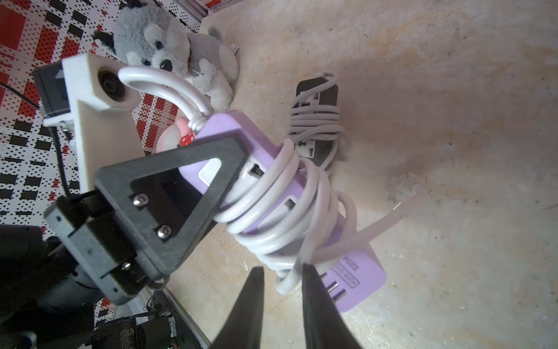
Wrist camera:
| sideways alignment to the purple power strip located at x=359, y=281 | right 0.054 metres |
| the purple power strip located at x=359, y=281 offset from fingertips along pointing direction | 0.028 metres |
